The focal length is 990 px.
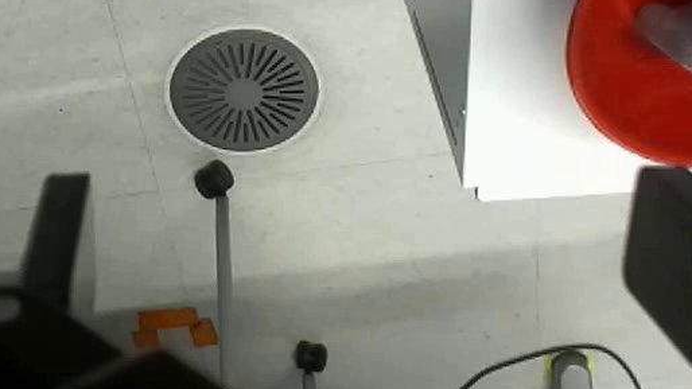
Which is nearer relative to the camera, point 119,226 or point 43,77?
point 43,77

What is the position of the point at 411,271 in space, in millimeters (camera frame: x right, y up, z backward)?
(110, -134, -1818)

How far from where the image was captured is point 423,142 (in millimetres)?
1640

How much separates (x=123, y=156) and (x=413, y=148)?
1.572 ft

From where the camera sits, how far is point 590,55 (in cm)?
48.2

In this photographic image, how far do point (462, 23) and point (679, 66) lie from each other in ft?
0.355

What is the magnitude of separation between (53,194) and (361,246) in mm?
1634

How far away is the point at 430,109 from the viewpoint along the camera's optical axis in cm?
160.2

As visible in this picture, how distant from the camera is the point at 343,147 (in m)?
1.635

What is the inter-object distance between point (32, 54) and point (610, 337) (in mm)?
1171

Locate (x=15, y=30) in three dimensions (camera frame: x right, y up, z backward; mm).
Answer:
(-503, 249, -1441)

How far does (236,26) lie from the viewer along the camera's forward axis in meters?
1.472

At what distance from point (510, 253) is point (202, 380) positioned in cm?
173.8

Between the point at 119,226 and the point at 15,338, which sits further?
the point at 119,226

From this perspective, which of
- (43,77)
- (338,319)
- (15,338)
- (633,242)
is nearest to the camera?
(15,338)

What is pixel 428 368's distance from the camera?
1977 millimetres

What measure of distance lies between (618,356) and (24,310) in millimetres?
1973

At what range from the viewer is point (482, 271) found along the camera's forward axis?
1.829m

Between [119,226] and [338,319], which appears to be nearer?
[119,226]

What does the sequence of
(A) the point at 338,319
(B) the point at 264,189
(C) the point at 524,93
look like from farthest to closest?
(A) the point at 338,319
(B) the point at 264,189
(C) the point at 524,93

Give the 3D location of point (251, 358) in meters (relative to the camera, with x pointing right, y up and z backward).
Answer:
(-0.186, -0.315, -1.931)

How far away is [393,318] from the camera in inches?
74.27

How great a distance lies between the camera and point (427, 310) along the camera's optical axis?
1.882m
